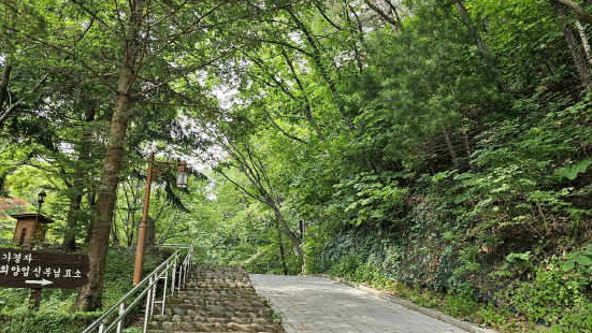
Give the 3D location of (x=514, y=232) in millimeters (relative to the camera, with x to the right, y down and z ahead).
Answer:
(4011, 1219, 6976)

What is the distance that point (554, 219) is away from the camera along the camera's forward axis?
21.2ft

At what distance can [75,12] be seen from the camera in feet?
24.7

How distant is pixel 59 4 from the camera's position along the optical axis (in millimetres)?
7996

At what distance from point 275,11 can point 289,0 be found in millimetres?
355

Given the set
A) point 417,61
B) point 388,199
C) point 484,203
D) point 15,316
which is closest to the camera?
point 15,316

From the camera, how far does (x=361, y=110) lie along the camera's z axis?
449 inches

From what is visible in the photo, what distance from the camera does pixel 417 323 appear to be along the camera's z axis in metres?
7.15

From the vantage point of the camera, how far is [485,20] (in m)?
12.3

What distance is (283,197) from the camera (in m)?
21.8

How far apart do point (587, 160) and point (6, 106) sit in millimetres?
14215

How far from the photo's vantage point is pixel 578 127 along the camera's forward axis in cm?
641

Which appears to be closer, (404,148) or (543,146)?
(543,146)

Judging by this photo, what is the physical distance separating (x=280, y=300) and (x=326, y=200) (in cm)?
569

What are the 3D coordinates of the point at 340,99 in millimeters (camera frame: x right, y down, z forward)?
(1517, -2315, 13045)

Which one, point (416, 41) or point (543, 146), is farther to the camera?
point (416, 41)

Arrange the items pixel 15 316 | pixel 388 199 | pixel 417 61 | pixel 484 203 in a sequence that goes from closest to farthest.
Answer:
pixel 15 316 → pixel 484 203 → pixel 417 61 → pixel 388 199

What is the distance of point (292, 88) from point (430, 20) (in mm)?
9108

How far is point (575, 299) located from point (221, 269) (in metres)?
11.2

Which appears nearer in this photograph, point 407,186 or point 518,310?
point 518,310

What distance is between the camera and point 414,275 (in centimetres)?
941

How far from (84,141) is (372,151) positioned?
7.61m

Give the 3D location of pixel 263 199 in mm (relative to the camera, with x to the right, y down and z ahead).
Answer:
(-1733, 1762, 20010)
